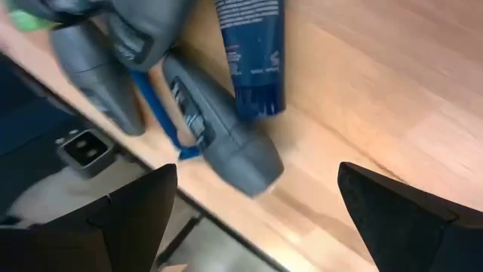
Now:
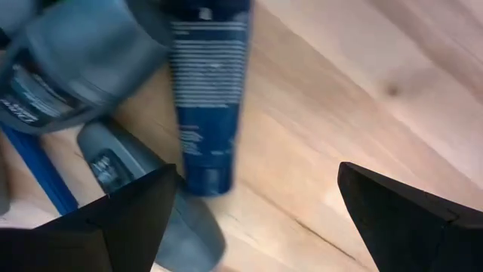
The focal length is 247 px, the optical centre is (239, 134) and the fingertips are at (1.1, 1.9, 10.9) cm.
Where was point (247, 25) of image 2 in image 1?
out of view
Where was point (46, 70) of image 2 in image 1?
[119, 11]
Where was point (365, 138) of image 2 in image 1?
[458, 30]
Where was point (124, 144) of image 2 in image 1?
[187, 71]
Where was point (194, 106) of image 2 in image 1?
[232, 26]
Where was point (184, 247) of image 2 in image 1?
[234, 163]
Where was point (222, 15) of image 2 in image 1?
out of view
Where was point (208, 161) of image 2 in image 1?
[249, 80]
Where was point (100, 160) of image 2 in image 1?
[174, 87]
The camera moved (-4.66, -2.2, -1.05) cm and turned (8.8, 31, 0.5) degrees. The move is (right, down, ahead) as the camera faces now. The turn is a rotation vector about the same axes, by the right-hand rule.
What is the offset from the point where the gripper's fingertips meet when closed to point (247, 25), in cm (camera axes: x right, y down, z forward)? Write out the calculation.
Same point in image 1: out of view, so can't triangulate
Depth by eye: about 11.2 cm
Right of the camera = (x - centre x) * depth / focal length = (247 - 239) * 11.2 / 247 = 0.4 cm
Down from the camera = (y - centre y) * depth / focal length = (25 - 134) * 11.2 / 247 = -4.9 cm
From the fingertips = (right, down, depth) - fingertips = (0.4, -4.9, 11.2) - (1.1, 1.9, 10.9) = (-0.7, -6.8, 0.3) cm
Is that point where the fingertips would close? no
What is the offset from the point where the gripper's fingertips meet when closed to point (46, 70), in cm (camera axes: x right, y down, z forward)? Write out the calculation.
Same point in image 1: (119, 11)
Lens distortion: small
Corrected for the turn = (119, 11) rotated by (-8.8, -31, -0.5) degrees = (-114, 1)
Disparity in x = -114 - 46 = -160 px
Pixels from centre = -114 - 239 = -353 px
Depth = (focal length * move right - pixels from centre * move ahead) / disparity = (247 * (-4.66) - (-353) * (-1.05)) / (-160) = (-1151.02 - 370.65) / (-160) = -1521.67 / (-160) = 9.5 cm
Right of the camera = (x - centre x) * depth / focal length = (46 - 239) * 9.5 / 247 = -7.4 cm
Down from the camera = (y - centre y) * depth / focal length = (70 - 134) * 9.5 / 247 = -2.5 cm
From the fingertips = (right, down, depth) - fingertips = (-7.4, -2.5, 9.5) - (1.1, 1.9, 10.9) = (-8.5, -4.4, -1.4) cm
Is that point where the fingertips would close? no
